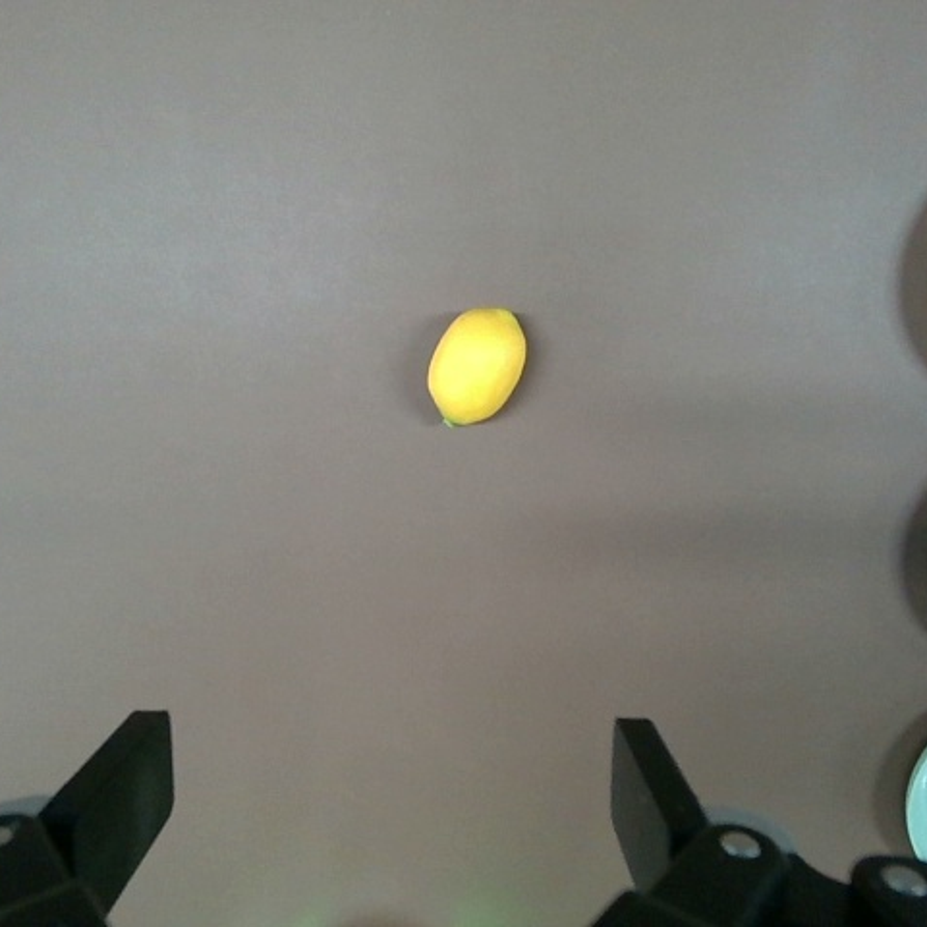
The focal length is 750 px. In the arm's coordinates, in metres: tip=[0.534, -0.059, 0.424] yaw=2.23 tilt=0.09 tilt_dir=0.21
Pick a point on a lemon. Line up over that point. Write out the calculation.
Lemon: at (479, 356)
Where the gripper would land: (450, 455)
Offset right in the picture ≈ 0.024 m
Offset up in the picture ≈ 0.078 m
Picture right, in the arm's axes = (cos(yaw), sin(yaw)) = (cos(2.23), sin(2.23)) = (-0.612, 0.790)
Picture up, in the arm's axes = (-sin(yaw), cos(yaw)) = (-0.790, -0.612)
Move = offset right × picture right + offset up × picture up = 0.024 × (-0.612, 0.790) + 0.078 × (-0.790, -0.612) = (-0.076, -0.029) m
Goal = tip + move = (0.534, -0.059) + (-0.076, -0.029) = (0.458, -0.088) m
Length of the move = √((-0.076)² + (-0.029)²) = 0.081 m
Lined up to begin with (within 0.02 m)? 0.081 ≥ 0.02, so no
